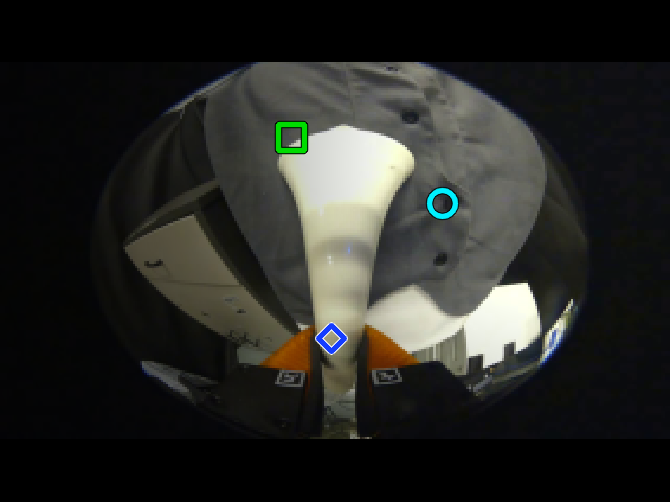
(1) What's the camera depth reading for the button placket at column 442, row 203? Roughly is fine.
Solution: I'd say 13 centimetres.
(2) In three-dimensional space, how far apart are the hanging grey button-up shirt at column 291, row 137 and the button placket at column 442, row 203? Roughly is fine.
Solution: I'd say 15 centimetres.
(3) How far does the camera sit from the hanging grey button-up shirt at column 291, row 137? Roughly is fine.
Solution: That's 10 centimetres.
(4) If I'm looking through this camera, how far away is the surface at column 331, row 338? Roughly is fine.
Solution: 10 centimetres from the camera.
